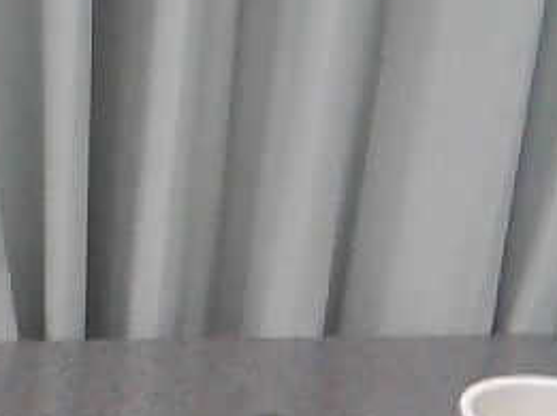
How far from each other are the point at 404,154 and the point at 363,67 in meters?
0.071

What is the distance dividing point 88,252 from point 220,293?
0.103m

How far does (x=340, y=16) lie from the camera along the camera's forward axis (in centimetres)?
67.7

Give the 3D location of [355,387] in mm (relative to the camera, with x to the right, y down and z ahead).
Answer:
(48, 111, 644)

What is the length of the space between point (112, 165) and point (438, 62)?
23.5 centimetres

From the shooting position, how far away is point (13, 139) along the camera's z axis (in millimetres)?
640

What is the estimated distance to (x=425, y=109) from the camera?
0.739 meters

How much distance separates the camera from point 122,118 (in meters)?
0.679

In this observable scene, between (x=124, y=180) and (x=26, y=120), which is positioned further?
(x=124, y=180)

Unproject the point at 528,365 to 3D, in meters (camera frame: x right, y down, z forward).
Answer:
(0.170, 0.108, 0.714)

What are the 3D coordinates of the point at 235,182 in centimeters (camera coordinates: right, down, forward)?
(-2.9, -1.8, 71.9)

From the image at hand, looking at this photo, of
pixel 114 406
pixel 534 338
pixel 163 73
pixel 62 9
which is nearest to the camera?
pixel 114 406

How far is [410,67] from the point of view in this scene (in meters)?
0.736

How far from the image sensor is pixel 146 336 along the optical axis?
2.303 ft

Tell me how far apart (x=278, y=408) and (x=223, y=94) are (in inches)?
8.60

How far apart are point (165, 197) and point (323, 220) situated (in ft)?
0.374

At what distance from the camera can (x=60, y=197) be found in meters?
0.651

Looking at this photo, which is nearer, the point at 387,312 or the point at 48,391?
the point at 48,391

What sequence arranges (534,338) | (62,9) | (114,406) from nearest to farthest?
(114,406)
(62,9)
(534,338)

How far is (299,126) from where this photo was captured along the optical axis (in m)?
0.697

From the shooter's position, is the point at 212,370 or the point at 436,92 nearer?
the point at 212,370

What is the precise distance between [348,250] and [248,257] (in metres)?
0.081

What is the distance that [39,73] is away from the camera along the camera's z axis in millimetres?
635
